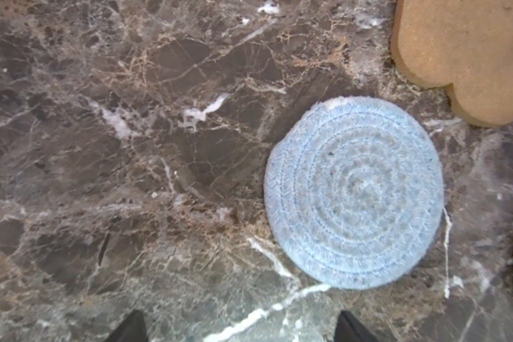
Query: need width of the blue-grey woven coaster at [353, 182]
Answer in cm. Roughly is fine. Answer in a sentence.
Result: The physical width of the blue-grey woven coaster at [353, 182] comes out to 10 cm.
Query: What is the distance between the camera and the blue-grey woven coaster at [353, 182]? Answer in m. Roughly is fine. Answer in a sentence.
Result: From where the picture was taken, the blue-grey woven coaster at [353, 182] is about 0.15 m away.
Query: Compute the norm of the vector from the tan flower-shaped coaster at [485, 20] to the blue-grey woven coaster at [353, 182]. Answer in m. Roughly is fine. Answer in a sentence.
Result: The 3D distance between the tan flower-shaped coaster at [485, 20] and the blue-grey woven coaster at [353, 182] comes to 0.13 m.
